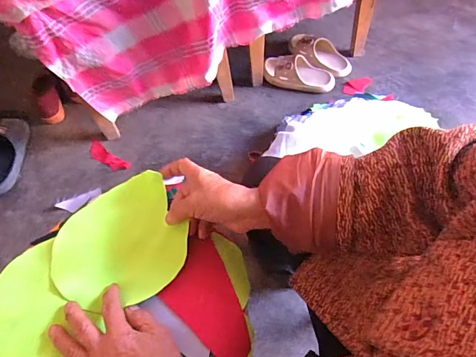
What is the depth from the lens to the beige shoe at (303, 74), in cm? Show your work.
Opposite edges: (263, 71), (335, 80)
True size across the view: about 22.1 cm
Apparent size = sqrt((335 - 263)^2 + (80 - 71)^2) = 73 px
Focal length: about 370 px
Depth = focal length * true size / apparent size = 370 * 22.1 / 73 = 112.0 cm
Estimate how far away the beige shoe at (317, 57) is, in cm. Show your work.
Opposite edges: (291, 37), (352, 69)
True size across the view: about 21.7 cm
Apparent size = sqrt((352 - 291)^2 + (69 - 37)^2) = 69 px
Depth = focal length * true size / apparent size = 370 * 21.7 / 69 = 116.4 cm
